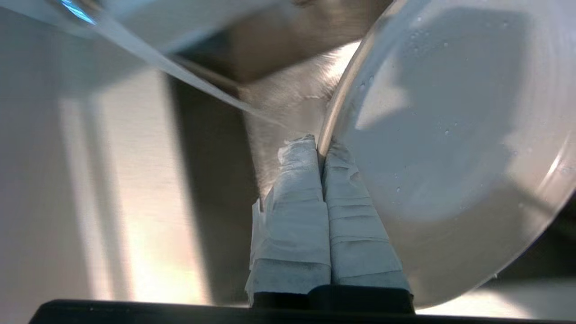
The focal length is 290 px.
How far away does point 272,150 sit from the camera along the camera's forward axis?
61.9cm

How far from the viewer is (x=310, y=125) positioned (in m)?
0.59
